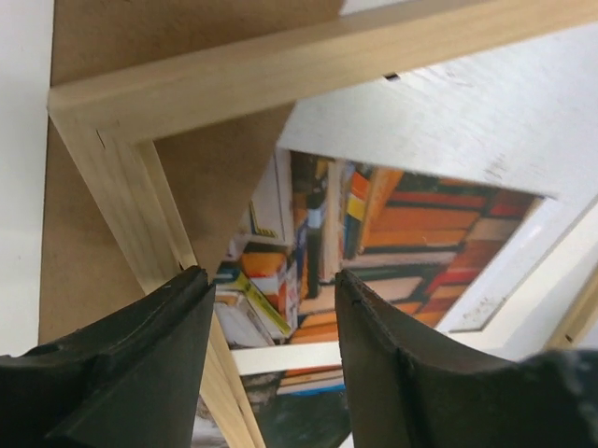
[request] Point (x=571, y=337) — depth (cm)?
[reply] I'd say 41 cm.
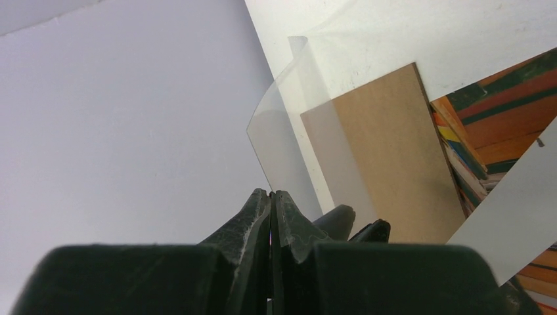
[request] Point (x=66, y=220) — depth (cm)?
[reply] I'd say 55 cm.
